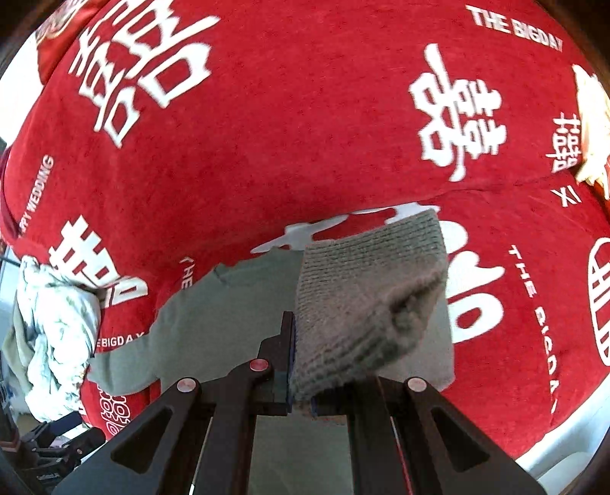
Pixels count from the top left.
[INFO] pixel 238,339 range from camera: 0.346 m
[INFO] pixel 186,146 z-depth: 0.260 m
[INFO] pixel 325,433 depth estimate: 0.244 m
